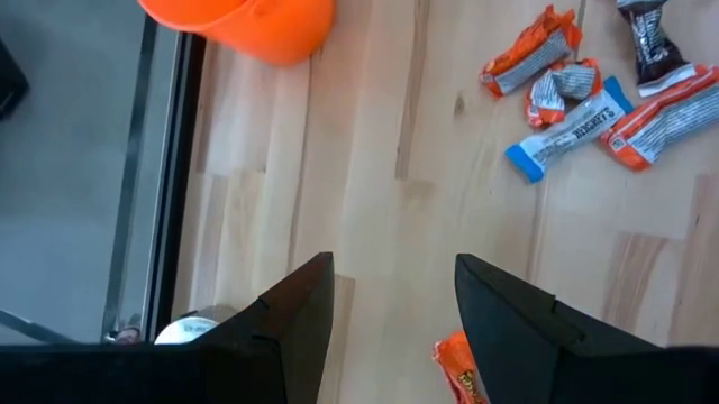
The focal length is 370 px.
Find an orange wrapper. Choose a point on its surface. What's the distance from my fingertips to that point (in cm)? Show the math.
Where the fingertips would meet: at (396, 269), depth ≈ 11.0 cm
Orange wrapper: at (551, 38), depth ≈ 26.8 cm
Ahead = object depth - fingertip depth = 26.8 - 11.0 = 15.8 cm
Right of the fingertips ≈ 13.0 cm
Down from the fingertips ≈ -14.3 cm
Straight-line distance = √(ahead² + right² + down²) = √(15.8² + 13.0² + (-14.3)²) = 25.0 cm
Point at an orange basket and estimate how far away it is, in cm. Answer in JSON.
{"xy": [275, 29], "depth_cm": 28.2}
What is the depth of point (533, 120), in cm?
28.1
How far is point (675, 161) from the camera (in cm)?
25.9
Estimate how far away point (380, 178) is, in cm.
32.9
